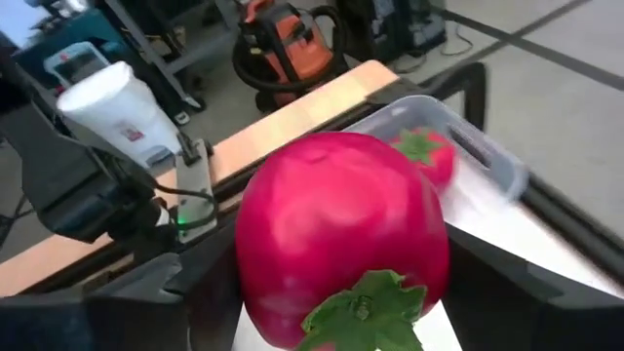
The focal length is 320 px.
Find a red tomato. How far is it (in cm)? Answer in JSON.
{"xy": [338, 219], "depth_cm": 7.8}
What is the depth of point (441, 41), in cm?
193.2
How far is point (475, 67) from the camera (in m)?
0.361
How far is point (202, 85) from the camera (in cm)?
265.1
